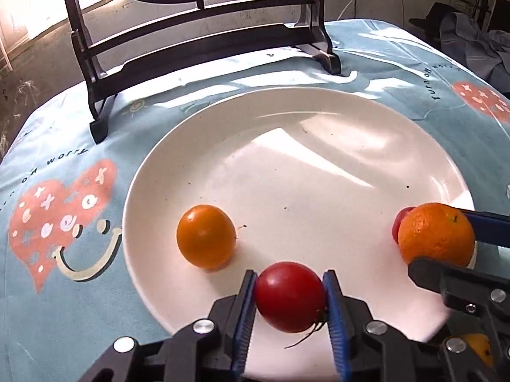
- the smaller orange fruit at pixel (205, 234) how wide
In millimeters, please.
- 36 millimeters
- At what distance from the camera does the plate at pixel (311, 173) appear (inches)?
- 8.7 inches
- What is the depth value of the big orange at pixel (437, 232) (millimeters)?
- 115 millimeters
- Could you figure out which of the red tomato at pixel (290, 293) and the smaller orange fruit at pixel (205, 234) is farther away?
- the smaller orange fruit
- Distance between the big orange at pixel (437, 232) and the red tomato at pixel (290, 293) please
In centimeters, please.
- 7.6 centimeters
